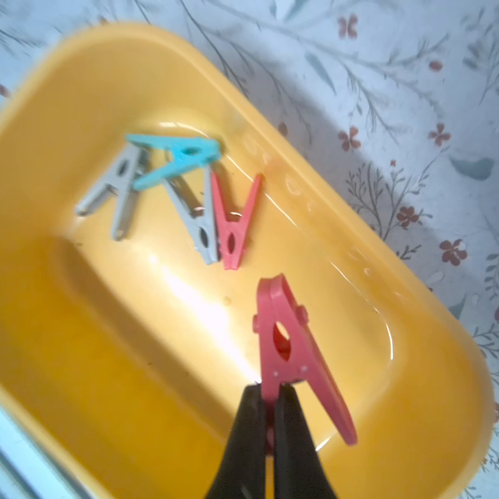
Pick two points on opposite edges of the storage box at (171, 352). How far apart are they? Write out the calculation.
True span ≈ 16.5 cm
Edges: (60, 460), (337, 193)
Apparent span = √((337 − 60)² + (460 − 193)²) = 385 px
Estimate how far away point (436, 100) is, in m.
0.172
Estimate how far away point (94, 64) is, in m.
0.121
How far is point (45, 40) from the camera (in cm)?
17.8
